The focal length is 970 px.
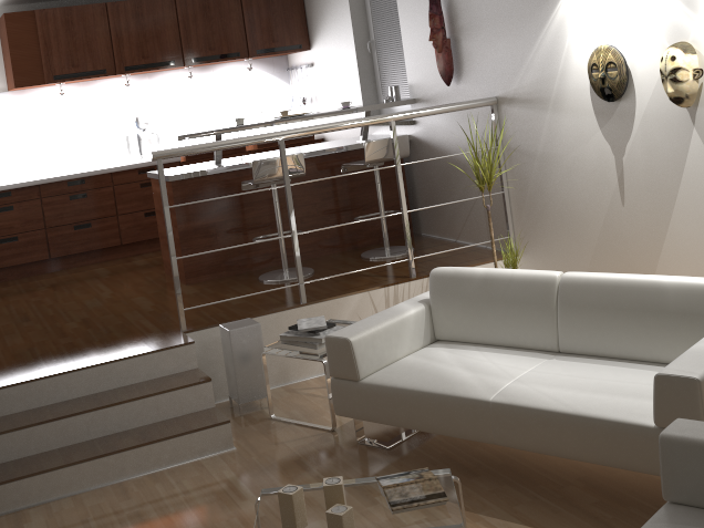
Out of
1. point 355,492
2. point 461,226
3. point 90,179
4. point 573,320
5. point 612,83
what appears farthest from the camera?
point 90,179

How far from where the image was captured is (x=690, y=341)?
4206 millimetres

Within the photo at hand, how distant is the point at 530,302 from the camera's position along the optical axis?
15.4 feet

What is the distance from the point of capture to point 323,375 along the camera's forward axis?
602cm

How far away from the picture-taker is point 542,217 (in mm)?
6184

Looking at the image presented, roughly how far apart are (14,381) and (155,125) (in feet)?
14.3

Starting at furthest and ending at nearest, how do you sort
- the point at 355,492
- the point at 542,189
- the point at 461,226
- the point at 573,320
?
the point at 461,226 > the point at 542,189 > the point at 573,320 > the point at 355,492

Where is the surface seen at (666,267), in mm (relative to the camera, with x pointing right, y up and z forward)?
(1651, -4, 5287)

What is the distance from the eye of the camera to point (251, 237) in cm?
708

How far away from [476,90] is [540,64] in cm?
76

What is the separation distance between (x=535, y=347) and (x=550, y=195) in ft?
5.34

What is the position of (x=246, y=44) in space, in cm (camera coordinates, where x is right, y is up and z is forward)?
(-96, 198, 861)

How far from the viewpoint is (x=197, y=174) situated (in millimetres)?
6833

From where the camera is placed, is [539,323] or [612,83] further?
[612,83]

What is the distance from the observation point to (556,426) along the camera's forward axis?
3.99 m

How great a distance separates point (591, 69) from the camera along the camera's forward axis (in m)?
5.37

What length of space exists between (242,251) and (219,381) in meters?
1.51

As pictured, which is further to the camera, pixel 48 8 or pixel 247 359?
pixel 48 8

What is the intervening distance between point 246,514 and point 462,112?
345 cm

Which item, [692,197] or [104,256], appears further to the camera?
[104,256]

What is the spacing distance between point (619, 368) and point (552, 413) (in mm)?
486

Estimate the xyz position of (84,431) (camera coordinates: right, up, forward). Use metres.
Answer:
(-1.34, -0.83, 4.96)

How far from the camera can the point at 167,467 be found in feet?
16.1
